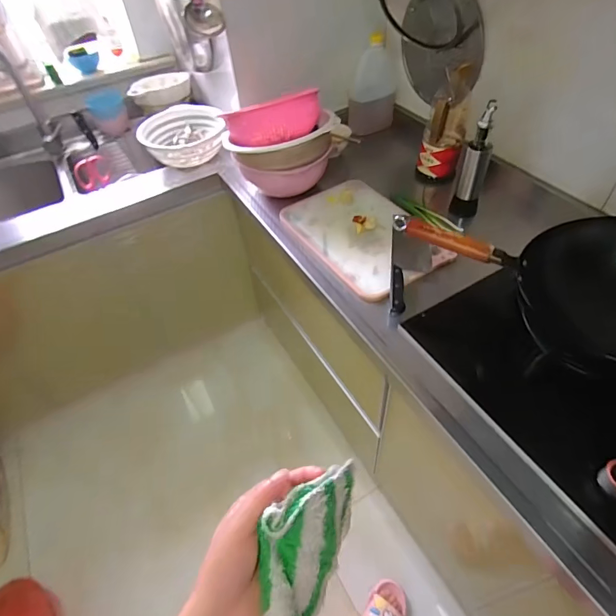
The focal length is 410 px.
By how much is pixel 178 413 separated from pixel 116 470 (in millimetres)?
279

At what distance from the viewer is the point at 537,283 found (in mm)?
671

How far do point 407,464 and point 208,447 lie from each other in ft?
2.407

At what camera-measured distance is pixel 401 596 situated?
1.076m

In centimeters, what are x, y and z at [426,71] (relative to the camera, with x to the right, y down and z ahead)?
(31.6, -62.9, 108.5)

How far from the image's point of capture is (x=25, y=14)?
114.5 centimetres

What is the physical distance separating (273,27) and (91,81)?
68.1 cm

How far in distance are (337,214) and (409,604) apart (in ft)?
3.431

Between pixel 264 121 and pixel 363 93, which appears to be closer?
pixel 264 121

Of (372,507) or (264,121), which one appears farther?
(372,507)

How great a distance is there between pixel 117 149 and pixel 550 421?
4.680ft

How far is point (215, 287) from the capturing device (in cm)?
156.4

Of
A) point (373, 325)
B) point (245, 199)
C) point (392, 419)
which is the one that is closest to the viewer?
point (373, 325)

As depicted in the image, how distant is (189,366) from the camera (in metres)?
1.600

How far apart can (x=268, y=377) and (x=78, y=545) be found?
2.672ft

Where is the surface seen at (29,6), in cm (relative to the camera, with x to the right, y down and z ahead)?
(-77.8, -84.2, 113.9)

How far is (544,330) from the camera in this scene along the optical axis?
0.661m

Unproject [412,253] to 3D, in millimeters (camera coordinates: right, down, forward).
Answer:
(220, -114, 859)

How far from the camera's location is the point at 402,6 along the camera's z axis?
1.023 m

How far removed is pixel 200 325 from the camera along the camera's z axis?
5.224 feet

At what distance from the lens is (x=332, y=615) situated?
3.626 feet

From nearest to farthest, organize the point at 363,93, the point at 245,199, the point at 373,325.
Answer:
the point at 373,325 → the point at 245,199 → the point at 363,93

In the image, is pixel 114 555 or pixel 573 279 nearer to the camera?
pixel 573 279
